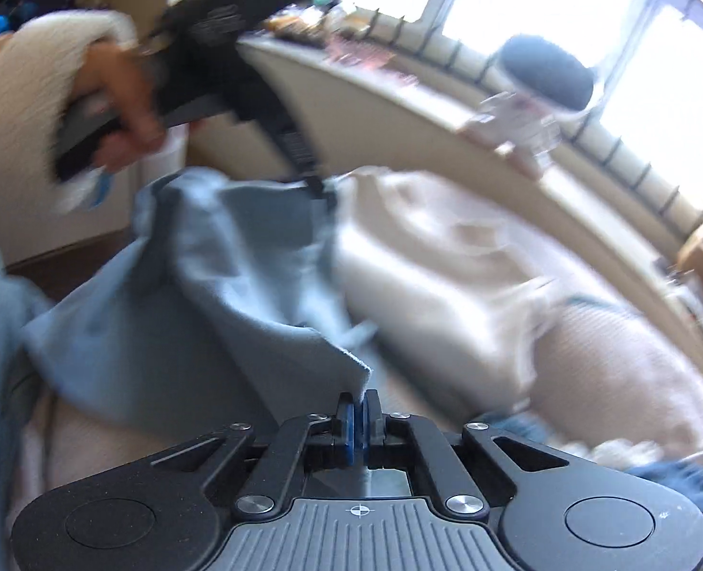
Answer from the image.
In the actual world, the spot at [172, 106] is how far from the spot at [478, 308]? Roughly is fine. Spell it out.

thirty-one centimetres

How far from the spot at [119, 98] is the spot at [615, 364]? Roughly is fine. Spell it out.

fifty-two centimetres

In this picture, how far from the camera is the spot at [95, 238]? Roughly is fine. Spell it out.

fifty-five centimetres

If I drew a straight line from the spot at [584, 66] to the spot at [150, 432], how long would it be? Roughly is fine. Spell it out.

eighty-one centimetres

